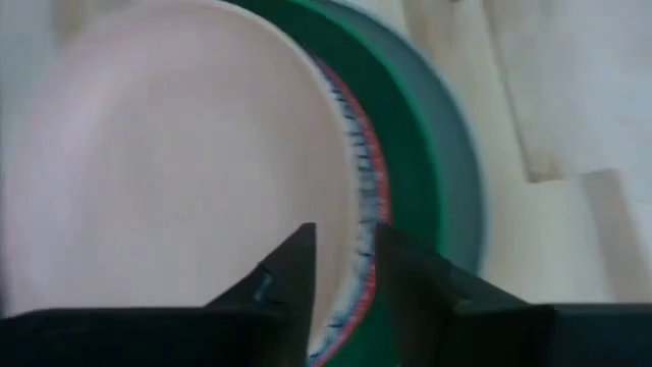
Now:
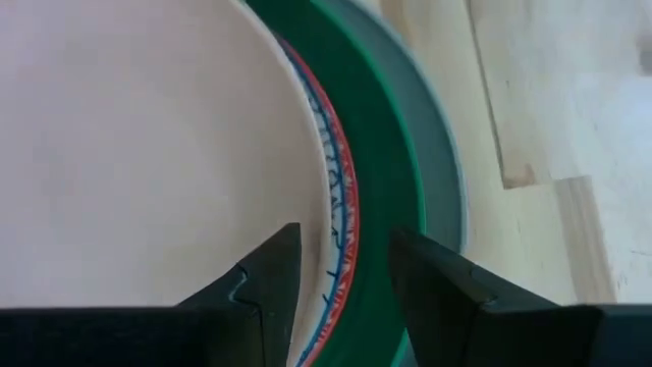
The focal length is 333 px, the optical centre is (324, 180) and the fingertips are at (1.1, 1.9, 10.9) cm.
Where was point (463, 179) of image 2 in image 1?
[484, 176]
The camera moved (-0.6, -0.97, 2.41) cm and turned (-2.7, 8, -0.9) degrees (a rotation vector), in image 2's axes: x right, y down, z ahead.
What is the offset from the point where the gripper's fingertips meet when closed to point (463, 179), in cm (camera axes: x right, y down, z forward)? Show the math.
In image 1: (484, 176)
Lens distortion: small
With the camera's turn undone = (484, 176) rotated by (2.7, -8, 0.9) degrees = (430, 163)
Disparity in x = 430 − 463 = -33 px
Pixels from centre = 430 − 324 = 106 px
Depth = (focal length × move right − pixels from centre × move ahead) / disparity = (333 × (-0.6) − 106 × 2.41) / (-33) = (-199.8 − 255.46) / (-33) = -455.26 / (-33) = 13.8 cm
Right of the camera = (x − centre x) × depth / focal length = (463 − 324) × 13.8 / 333 = 5.8 cm
Down from the camera = (y − centre y) × depth / focal length = (179 − 180) × 13.8 / 333 = 0.0 cm
Offset = (right, down, depth) − fingertips = (5.8, 0.0, 13.8) − (1.1, 1.9, 10.9) = (4.7, -1.9, 2.9) cm
Between the fingers? no
